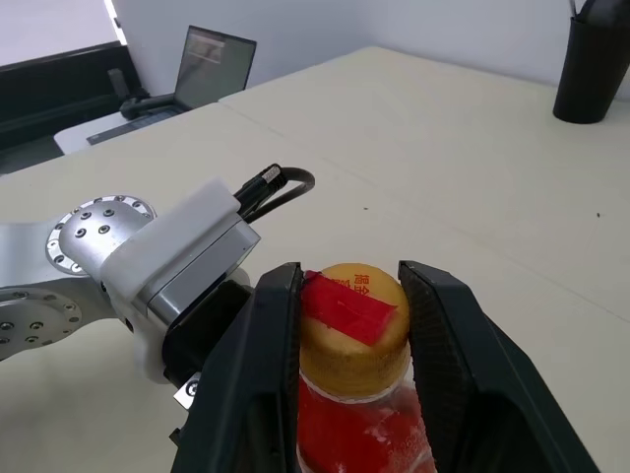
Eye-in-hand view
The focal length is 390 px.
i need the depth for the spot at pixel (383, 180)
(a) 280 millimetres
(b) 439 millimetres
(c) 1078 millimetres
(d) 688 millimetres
b
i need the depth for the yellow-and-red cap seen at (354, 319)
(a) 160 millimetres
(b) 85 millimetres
b
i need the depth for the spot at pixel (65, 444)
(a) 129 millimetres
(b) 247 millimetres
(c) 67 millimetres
b
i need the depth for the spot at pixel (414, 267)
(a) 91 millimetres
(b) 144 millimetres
a
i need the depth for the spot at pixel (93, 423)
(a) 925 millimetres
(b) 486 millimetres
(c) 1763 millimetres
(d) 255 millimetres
d
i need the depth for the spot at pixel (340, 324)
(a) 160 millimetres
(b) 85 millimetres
b
